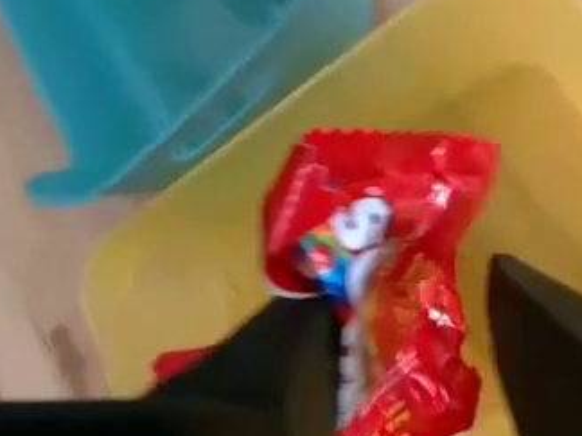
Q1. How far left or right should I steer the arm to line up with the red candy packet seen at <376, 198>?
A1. left: 1cm

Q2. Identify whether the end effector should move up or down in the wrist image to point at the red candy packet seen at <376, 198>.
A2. up

